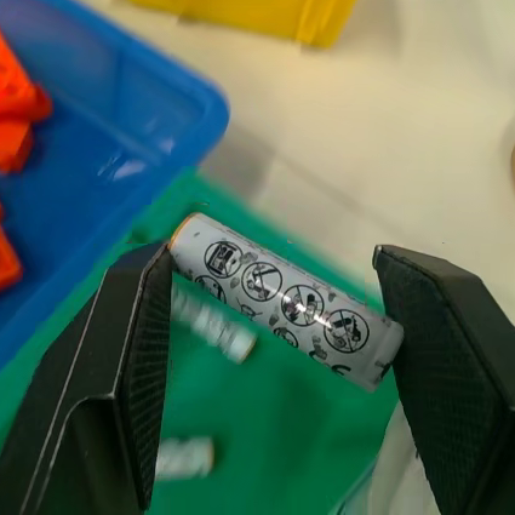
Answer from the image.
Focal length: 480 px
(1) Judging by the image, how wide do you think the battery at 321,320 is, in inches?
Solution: 0.5 in
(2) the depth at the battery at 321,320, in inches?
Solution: 3.4 in
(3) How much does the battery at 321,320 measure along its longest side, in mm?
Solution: 47 mm
